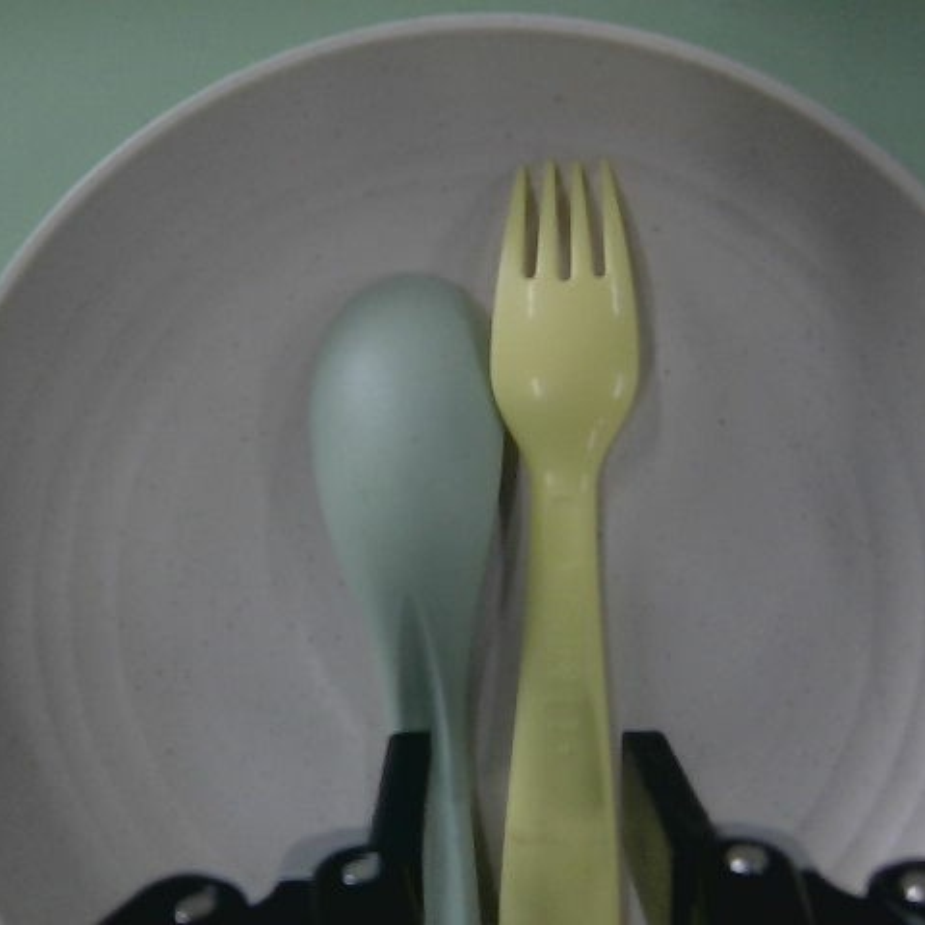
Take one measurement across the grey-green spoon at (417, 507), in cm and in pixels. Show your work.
Real span ≈ 11.0 cm
Endpoints: (380, 281), (475, 855)
Apparent span = √((475 - 380)² + (855 - 281)²) = 582 px
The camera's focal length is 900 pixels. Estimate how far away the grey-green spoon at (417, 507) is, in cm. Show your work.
Distance from the camera = focal length · real span / apparent span = 900 · 11.0 / 582 = 17.0 cm
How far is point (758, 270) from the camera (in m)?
0.17
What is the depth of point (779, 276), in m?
0.17
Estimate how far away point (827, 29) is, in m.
0.17
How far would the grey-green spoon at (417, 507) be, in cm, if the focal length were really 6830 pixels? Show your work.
Distance from the camera = focal length · real span / apparent span = 6830 · 11.0 / 582 = 129.1 cm
